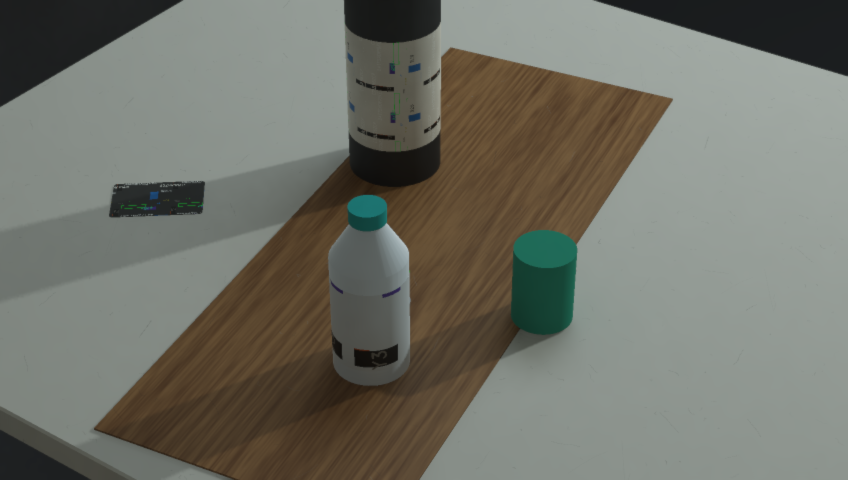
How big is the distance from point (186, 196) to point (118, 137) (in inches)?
5.19

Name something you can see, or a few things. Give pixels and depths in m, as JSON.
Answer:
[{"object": "card", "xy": [157, 199], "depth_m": 1.467}, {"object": "cylinder", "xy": [543, 282], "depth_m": 1.272}]

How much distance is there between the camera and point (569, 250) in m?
1.28

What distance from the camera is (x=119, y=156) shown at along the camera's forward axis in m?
1.53

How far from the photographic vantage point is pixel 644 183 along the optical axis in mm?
1488

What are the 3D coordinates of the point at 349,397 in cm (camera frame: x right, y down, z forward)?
(-5.9, 12.5, 124.2)

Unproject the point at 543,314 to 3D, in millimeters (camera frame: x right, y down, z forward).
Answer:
(99, 61, 1291)

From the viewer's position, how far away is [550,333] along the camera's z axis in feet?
4.28

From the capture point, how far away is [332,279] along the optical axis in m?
1.21

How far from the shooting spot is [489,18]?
69.03 inches

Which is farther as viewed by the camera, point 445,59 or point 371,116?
point 445,59

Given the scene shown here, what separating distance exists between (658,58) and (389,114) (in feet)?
1.26

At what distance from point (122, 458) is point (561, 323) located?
37.5 cm

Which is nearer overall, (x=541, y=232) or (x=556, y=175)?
(x=541, y=232)

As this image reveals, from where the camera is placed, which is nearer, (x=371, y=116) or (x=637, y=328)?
(x=637, y=328)

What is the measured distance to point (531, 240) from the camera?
129.3 cm

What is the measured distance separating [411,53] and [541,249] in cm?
23.6

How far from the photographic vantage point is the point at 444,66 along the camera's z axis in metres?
1.66
